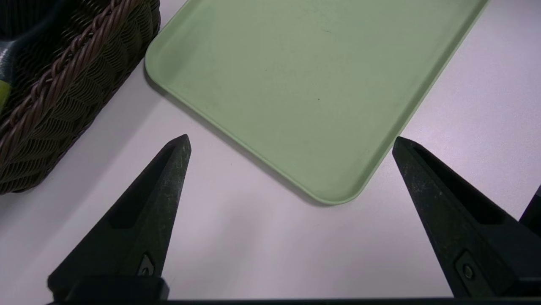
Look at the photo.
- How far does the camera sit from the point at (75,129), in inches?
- ~10.8 inches
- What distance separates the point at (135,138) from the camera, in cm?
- ~29.2 centimetres
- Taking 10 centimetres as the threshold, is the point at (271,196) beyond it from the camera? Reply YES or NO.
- YES
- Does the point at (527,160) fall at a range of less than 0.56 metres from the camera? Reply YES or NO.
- YES
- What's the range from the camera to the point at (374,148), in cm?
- ~27.8 centimetres
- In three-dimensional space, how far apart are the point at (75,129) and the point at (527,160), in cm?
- ~45.9 centimetres
